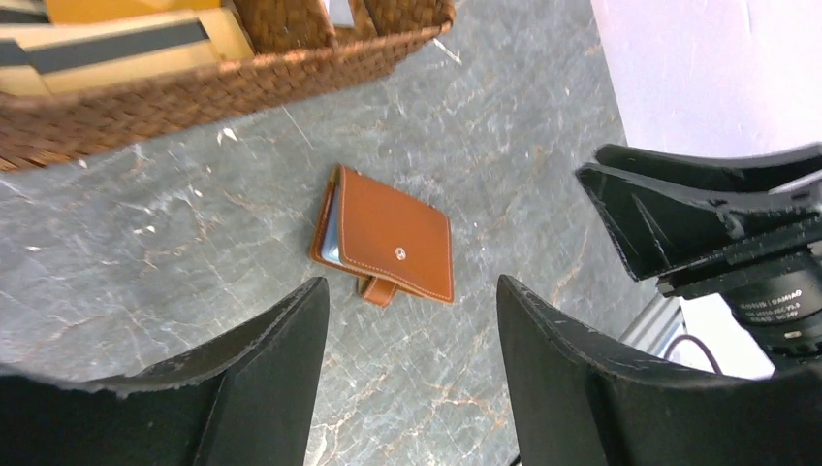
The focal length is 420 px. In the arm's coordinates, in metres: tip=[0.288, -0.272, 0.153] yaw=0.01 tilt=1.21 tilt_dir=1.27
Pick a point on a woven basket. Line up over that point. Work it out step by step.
Woven basket: at (64, 126)
Where the gripper would land: (269, 303)
Error right in the picture ~ -0.105 m
Error up in the picture ~ 0.064 m
Picture right, in the arm's axes = (cos(yaw), sin(yaw)) = (cos(0.01), sin(0.01)) = (1.000, 0.010)
Picture up, in the arm's axes = (-sin(yaw), cos(yaw)) = (-0.010, 1.000)
Move = error right * picture right + error up * picture up = -0.105 * (1.000, 0.010) + 0.064 * (-0.010, 1.000) = (-0.106, 0.063) m
Goal = tip + move = (0.288, -0.272) + (-0.106, 0.063) = (0.182, -0.209) m
Length of the move = sqrt((-0.106)**2 + 0.063**2) = 0.123 m
Already lined up (within 0.02 m)? 0.123 >= 0.02, so no
